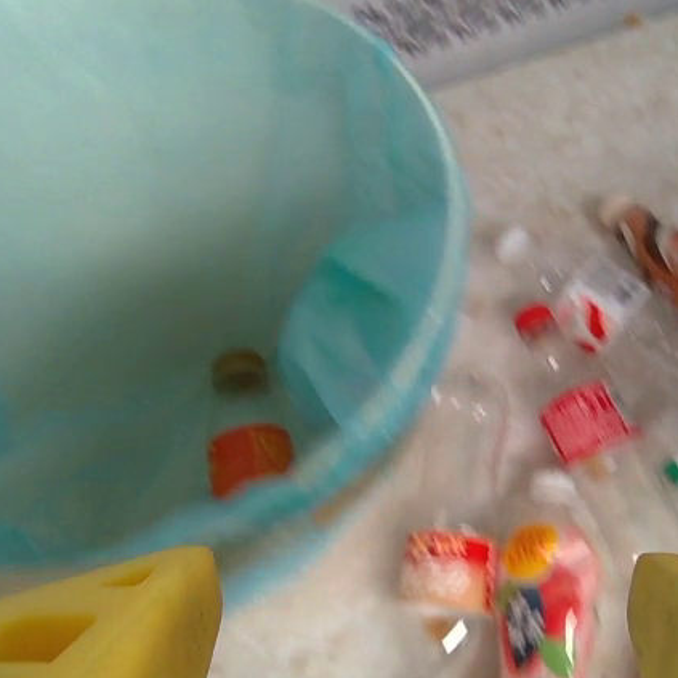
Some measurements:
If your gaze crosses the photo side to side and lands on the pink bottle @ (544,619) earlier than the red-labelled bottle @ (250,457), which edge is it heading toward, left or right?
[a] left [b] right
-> a
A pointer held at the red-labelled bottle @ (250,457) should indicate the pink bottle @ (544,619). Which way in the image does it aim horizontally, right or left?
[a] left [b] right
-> b
